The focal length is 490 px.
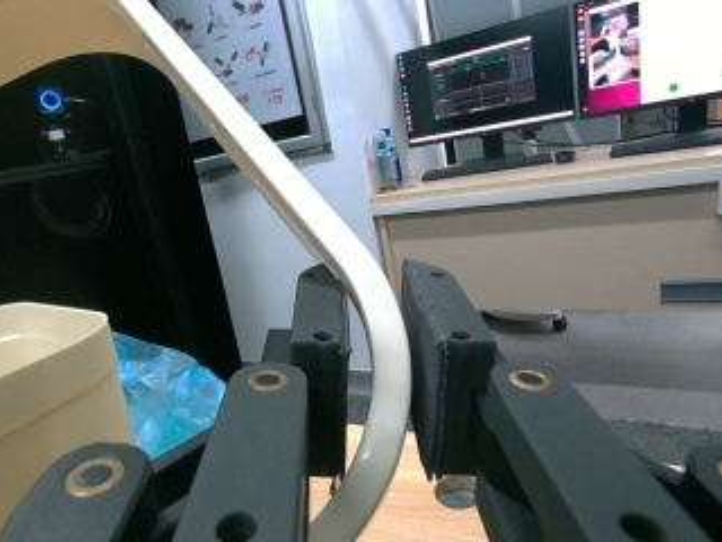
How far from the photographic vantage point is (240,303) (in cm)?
202.0

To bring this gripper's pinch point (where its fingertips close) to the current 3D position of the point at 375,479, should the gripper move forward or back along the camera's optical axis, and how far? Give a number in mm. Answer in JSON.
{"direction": "back", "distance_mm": 34}

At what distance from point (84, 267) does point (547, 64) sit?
1656mm

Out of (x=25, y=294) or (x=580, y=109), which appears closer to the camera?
(x=25, y=294)

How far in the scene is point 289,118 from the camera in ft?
5.308

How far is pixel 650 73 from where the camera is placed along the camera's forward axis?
4.907 ft

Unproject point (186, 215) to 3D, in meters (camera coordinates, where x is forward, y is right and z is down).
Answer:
(1.634, -0.597, -0.189)

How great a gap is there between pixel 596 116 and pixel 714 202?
1.666 ft

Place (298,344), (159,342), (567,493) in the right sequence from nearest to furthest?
(567,493)
(298,344)
(159,342)

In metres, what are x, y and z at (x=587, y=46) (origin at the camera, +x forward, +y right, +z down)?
(1.551, 0.698, -0.694)

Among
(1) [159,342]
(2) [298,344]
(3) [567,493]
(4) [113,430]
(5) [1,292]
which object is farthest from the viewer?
(1) [159,342]

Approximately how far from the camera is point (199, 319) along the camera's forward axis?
1764 millimetres

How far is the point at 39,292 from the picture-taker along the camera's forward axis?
4.695 ft

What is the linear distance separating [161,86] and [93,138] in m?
0.289

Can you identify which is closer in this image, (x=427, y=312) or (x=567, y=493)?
(x=567, y=493)

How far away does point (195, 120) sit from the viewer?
1.772 meters

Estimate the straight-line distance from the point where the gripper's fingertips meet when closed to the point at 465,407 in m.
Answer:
0.039

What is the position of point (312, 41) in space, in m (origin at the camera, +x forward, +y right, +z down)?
(1.514, -0.152, -0.713)

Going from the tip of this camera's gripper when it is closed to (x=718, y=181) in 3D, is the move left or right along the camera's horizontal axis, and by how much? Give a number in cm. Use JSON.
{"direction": "right", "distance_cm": 84.4}

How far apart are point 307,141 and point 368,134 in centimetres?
20.2

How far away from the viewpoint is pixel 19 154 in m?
1.367

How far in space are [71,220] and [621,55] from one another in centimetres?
179.0

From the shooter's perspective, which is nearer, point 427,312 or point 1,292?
point 427,312

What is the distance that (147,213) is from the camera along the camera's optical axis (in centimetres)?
160.3

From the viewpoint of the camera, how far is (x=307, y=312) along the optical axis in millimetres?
85

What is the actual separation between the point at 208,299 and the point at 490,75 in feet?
4.134

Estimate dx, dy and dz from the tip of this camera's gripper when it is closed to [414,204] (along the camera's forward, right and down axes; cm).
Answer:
(144.7, 16.3, -21.8)
